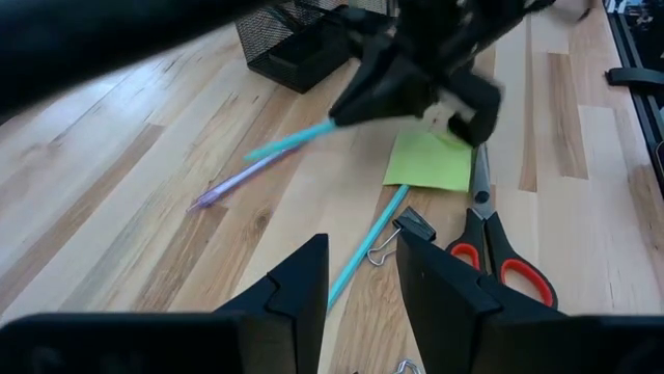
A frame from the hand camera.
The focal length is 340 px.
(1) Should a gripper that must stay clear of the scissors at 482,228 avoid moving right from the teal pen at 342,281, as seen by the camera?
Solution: Yes
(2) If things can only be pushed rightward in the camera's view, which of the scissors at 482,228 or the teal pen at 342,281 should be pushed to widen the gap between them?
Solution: The scissors
